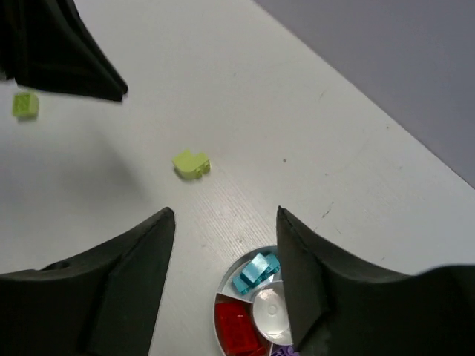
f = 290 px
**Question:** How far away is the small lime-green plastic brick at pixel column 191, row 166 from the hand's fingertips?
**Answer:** 319 millimetres.

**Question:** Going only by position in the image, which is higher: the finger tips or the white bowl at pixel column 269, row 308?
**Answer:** The finger tips.

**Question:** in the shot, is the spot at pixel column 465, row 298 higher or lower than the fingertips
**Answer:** Lower.

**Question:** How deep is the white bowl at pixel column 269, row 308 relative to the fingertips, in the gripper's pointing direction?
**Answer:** 10 millimetres.

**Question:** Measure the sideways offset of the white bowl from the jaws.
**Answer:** 41 millimetres to the right.

